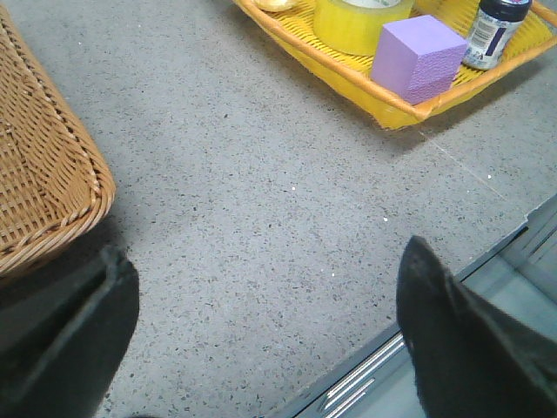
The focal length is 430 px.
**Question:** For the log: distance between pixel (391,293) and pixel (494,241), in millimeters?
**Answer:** Approximately 105 millimeters

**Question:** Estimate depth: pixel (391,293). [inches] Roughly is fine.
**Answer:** Approximately 12 inches

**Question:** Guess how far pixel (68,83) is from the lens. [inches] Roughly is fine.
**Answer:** Approximately 17 inches

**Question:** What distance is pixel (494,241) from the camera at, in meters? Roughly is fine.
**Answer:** Approximately 0.34 meters

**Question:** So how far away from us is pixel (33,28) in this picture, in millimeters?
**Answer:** Approximately 491 millimeters

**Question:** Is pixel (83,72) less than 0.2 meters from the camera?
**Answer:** No

